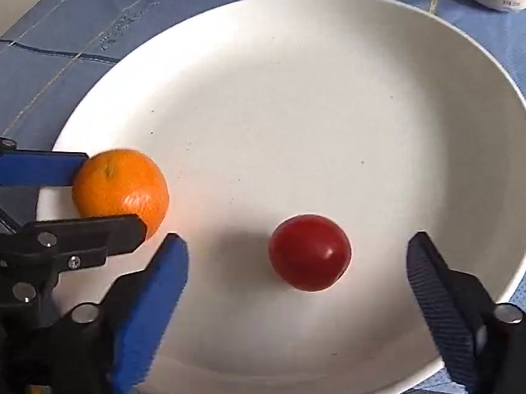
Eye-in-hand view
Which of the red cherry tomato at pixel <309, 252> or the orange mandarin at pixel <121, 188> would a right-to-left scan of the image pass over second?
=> the orange mandarin
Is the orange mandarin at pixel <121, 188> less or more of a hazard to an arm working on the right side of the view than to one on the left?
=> less
